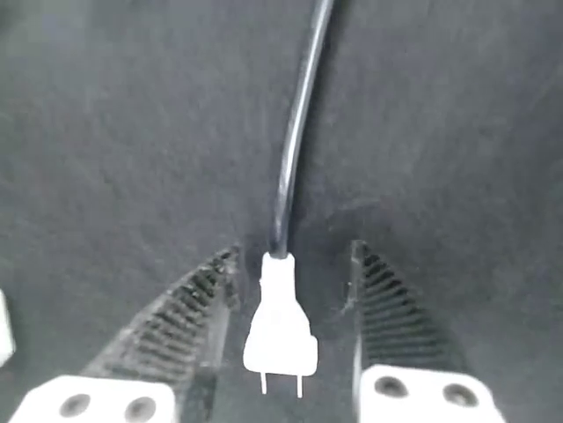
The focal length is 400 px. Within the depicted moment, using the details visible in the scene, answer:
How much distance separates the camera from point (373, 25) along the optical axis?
10.1 centimetres

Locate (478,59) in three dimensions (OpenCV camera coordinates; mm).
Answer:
(52, -37, 103)

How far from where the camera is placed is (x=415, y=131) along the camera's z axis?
11.0 cm

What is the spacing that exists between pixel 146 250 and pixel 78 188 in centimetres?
2.8

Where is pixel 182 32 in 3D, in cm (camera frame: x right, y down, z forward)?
(-2.4, -4.5, 10.4)

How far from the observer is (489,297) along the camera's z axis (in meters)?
0.128

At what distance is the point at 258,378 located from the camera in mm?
146

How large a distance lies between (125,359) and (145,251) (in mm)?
49

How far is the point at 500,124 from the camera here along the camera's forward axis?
10.8 centimetres

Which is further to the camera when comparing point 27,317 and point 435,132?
point 27,317

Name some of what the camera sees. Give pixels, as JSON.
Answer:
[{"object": "two-prong plug", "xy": [279, 330]}, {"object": "black cable", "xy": [300, 115]}]

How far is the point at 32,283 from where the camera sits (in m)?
0.135

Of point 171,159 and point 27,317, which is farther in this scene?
point 27,317

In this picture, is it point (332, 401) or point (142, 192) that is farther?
point (332, 401)

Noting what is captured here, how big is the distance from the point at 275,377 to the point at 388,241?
6.6cm

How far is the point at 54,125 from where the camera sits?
0.115m

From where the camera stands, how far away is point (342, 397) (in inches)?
5.77

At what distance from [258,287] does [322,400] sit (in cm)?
5.3
